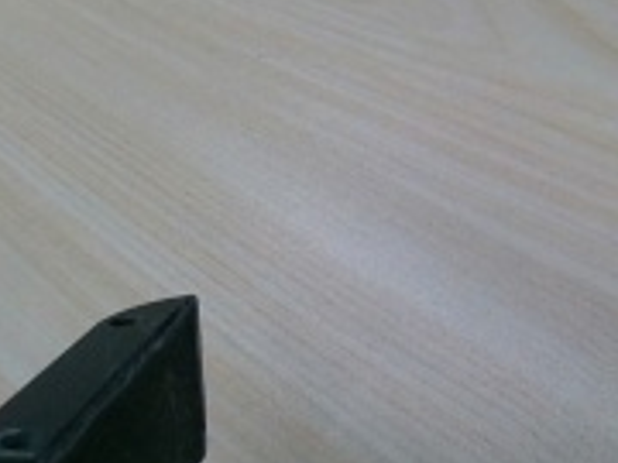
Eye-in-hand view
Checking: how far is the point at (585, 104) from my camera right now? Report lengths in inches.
6 in.
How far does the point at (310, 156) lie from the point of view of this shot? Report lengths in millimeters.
170 mm.
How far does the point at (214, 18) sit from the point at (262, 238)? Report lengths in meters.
0.08 m.
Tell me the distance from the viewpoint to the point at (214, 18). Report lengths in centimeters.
21 cm.
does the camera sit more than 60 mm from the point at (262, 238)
Yep.
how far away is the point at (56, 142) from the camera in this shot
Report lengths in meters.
0.19 m.
